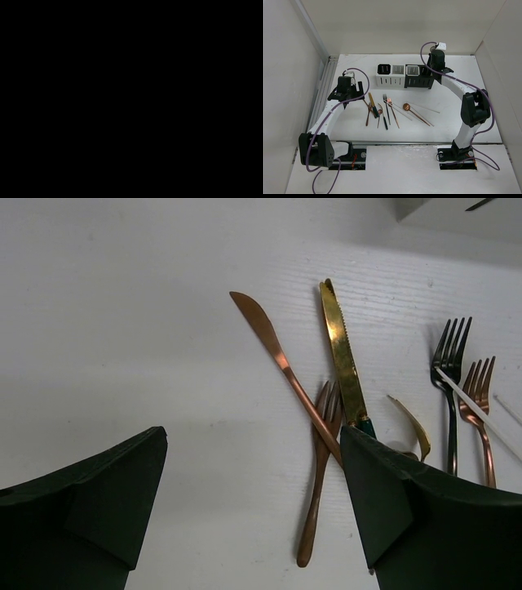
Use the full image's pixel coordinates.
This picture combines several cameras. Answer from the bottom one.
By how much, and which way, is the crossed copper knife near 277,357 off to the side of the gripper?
right 1.8 centimetres
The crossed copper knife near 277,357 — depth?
about 25.4 centimetres
